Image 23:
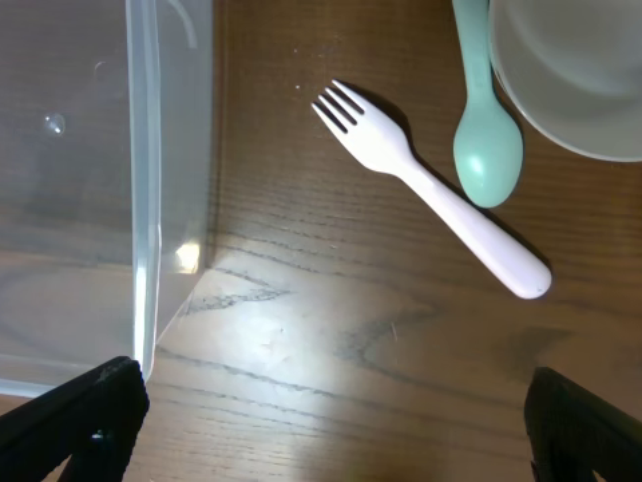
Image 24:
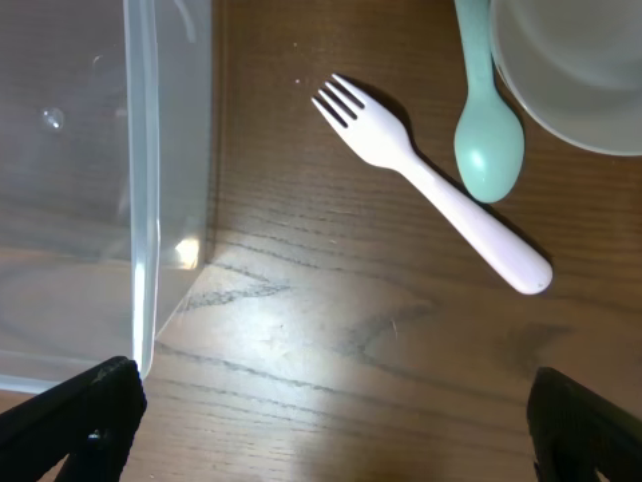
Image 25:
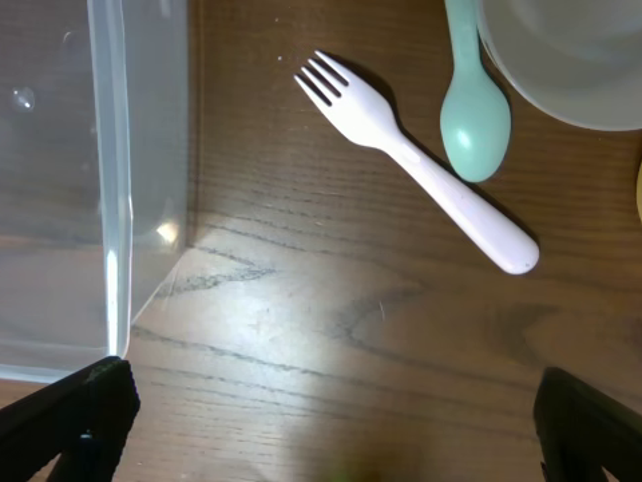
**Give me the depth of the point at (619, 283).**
The depth of the point at (619, 283) is 9.3 inches.

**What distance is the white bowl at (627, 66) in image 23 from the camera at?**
The camera is separated from the white bowl at (627, 66) in image 23 by 8.0 inches.

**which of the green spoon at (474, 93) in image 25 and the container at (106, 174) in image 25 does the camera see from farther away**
Between the green spoon at (474, 93) in image 25 and the container at (106, 174) in image 25, the greater distance from the camera belongs to the container.

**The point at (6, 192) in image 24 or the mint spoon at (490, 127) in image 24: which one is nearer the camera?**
In the comparison between the point at (6, 192) in image 24 and the mint spoon at (490, 127) in image 24, the closer to the camera is the mint spoon at (490, 127) in image 24.

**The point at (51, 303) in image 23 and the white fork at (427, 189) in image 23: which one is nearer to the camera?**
In the comparison between the point at (51, 303) in image 23 and the white fork at (427, 189) in image 23, the closer to the camera is the white fork at (427, 189) in image 23.

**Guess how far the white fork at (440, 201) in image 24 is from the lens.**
The white fork at (440, 201) in image 24 lies at roughly 8.9 inches from the camera.

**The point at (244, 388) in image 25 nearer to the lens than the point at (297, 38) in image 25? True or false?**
False

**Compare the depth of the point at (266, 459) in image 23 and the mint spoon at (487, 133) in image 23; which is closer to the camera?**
Between the mint spoon at (487, 133) in image 23 and the point at (266, 459) in image 23, the nearer to the camera turns out to be the mint spoon at (487, 133) in image 23.

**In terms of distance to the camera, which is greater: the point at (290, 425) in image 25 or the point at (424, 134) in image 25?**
Ranking the point at (290, 425) in image 25 and the point at (424, 134) in image 25 by depth, the farther comes out as the point at (290, 425) in image 25.

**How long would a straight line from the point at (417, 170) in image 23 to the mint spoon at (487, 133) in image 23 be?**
Measured point to point, the point at (417, 170) in image 23 and the mint spoon at (487, 133) in image 23 are 1.5 inches apart.

